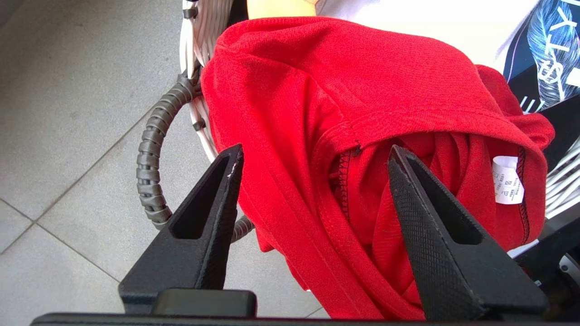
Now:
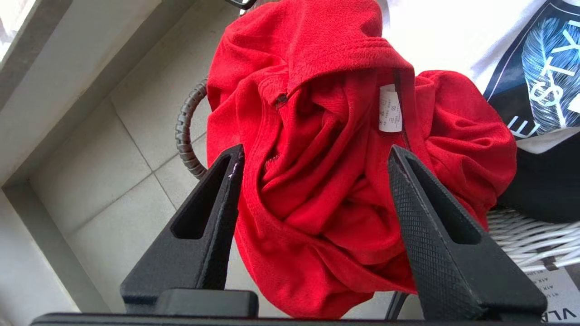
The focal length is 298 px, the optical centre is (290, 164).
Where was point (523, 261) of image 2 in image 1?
hidden
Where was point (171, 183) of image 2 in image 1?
[69, 227]
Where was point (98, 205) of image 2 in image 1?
out of view
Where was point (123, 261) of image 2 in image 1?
out of view
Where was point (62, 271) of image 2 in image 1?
out of view
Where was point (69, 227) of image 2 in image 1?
out of view
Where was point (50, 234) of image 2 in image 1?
out of view
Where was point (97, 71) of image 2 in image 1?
out of view
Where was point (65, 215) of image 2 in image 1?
out of view
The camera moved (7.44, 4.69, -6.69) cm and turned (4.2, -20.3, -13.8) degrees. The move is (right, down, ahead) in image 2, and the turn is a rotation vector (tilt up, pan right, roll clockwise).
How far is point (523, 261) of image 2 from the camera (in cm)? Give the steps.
Same point in image 1: hidden, so can't triangulate
Depth ≈ 24.6 cm
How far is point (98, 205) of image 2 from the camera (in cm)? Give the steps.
Same point in image 1: out of view, so can't triangulate
Depth ≈ 91.6 cm
